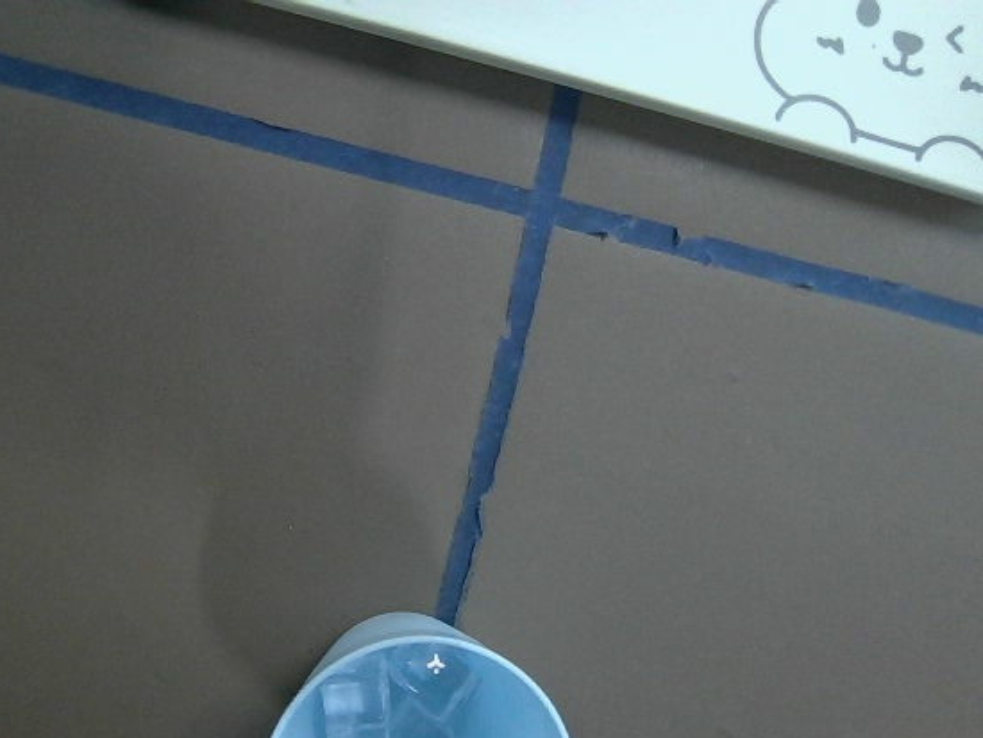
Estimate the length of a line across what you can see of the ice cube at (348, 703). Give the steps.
True span: about 2.1 cm
Edge pixels: (323, 706), (389, 700)
Span in pixels = sqrt((389 - 323)^2 + (706 - 700)^2) = 66 px
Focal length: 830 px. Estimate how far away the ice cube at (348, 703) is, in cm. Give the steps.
Depth = focal length * true span / span in pixels = 830 * 2.1 / 66 = 26.4 cm
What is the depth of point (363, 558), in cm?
28.0
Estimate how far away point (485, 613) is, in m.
0.28
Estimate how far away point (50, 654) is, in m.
0.27
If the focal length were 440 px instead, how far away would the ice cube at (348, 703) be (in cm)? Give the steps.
Depth = focal length * true span / span in pixels = 440 * 2.1 / 66 = 14.0 cm
